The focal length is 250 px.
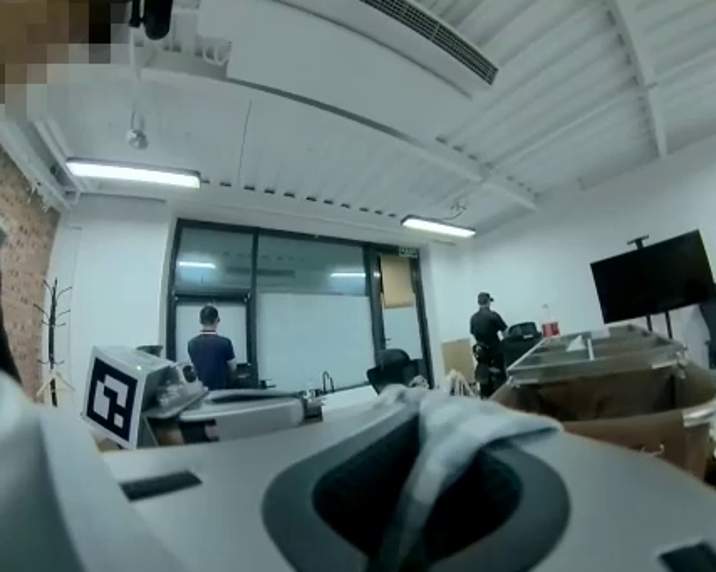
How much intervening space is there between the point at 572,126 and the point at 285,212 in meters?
3.352

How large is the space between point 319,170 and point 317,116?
2.983ft

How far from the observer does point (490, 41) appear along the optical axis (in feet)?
3.463

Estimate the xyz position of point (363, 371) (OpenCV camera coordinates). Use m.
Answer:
(0.044, 1.208, 3.532)

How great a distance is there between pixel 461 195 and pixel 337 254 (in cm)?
198.0

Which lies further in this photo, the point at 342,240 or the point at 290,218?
the point at 342,240

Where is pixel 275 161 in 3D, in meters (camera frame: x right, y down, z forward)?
(-0.875, -1.230, 2.436)

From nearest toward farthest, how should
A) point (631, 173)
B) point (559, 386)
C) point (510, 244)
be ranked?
point (559, 386) → point (631, 173) → point (510, 244)

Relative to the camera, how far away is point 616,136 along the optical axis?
5.033 feet

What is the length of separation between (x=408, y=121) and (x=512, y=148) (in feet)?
4.581

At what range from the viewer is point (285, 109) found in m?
1.786

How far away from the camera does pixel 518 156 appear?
6.919 feet

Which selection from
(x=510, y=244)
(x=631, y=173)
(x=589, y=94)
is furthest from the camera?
(x=510, y=244)

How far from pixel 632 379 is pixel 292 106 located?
2255mm

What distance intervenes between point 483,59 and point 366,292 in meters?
3.221

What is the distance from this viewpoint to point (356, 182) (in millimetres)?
2842

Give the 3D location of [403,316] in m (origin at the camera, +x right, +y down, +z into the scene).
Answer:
(0.713, 0.491, 3.994)

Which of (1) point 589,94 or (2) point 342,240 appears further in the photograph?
(2) point 342,240

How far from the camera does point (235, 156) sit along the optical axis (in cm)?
231.3

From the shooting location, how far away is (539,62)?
1110 millimetres

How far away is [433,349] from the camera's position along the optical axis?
393.8 cm

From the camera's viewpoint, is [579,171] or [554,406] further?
[579,171]

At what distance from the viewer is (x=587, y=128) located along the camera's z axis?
1566 millimetres
